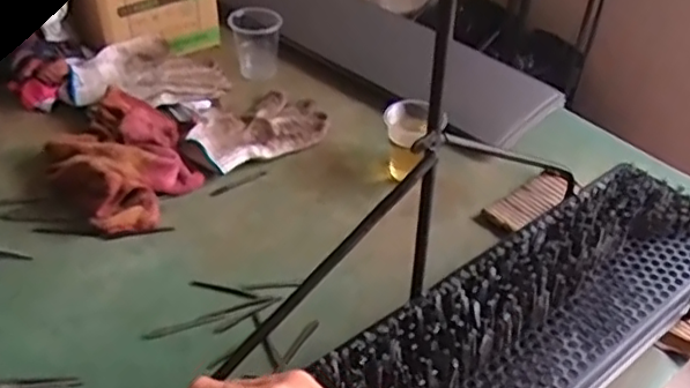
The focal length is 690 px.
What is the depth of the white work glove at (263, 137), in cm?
80.3
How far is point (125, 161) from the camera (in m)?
0.711
